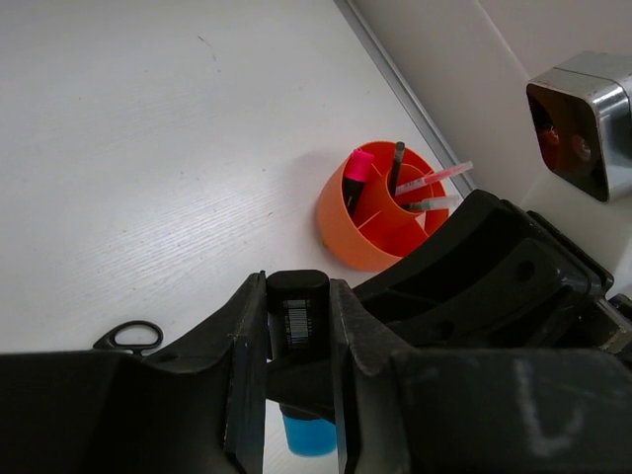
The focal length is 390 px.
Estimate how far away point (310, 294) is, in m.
0.138
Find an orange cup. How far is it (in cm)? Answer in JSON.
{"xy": [382, 232], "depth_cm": 46.3}
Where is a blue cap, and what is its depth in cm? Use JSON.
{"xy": [310, 436], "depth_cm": 17.1}
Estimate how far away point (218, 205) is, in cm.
46.2
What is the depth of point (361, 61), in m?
0.634
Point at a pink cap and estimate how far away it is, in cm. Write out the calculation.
Position in the image: (358, 167)
Edge pixels: (354, 180), (363, 151)
Apparent size = √((363 − 354)² + (180 − 151)²) = 30 px
Real size ≈ 3.4 cm
Distance from the camera = focal length × real size / apparent size = 390 × 3.4 / 30 = 44.2 cm
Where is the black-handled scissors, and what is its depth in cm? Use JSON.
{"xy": [109, 343], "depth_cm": 36.9}
